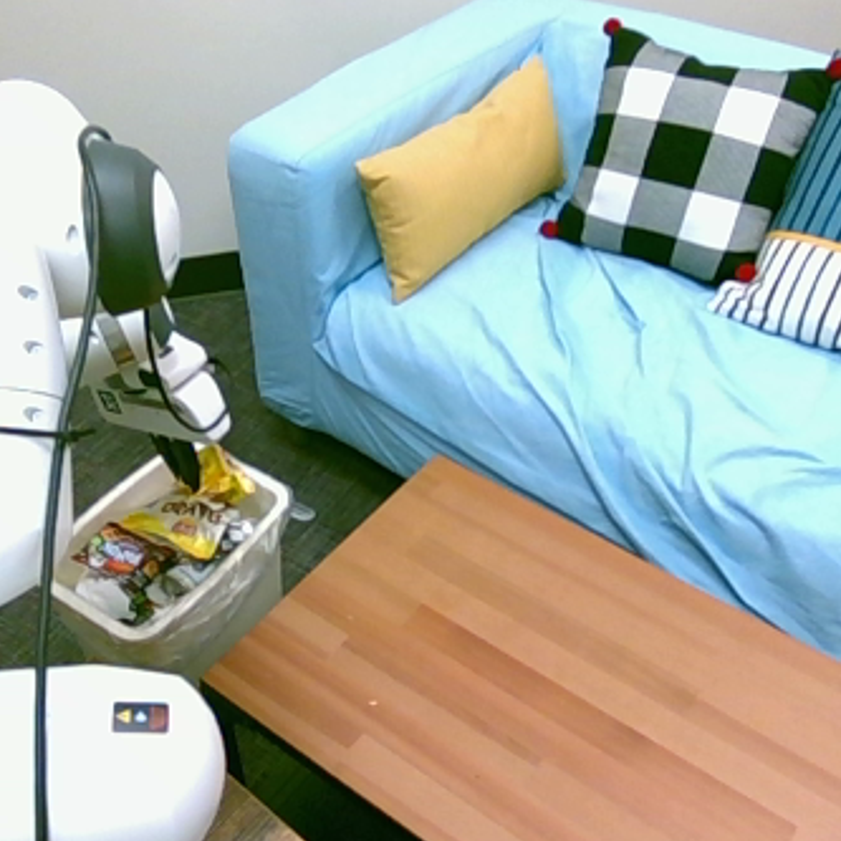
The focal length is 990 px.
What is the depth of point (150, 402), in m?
1.147
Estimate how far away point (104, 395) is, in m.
1.198
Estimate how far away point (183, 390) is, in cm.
108.4
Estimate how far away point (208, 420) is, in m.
1.104
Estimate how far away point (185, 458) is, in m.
1.201
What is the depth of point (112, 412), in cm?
121.4
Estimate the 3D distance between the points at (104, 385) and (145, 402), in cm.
7.2
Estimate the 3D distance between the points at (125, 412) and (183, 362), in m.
0.152
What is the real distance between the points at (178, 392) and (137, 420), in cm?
12.7
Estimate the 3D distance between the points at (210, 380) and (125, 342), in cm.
14.4
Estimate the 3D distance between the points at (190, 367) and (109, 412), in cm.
18.5
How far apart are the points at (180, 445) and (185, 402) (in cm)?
11.1
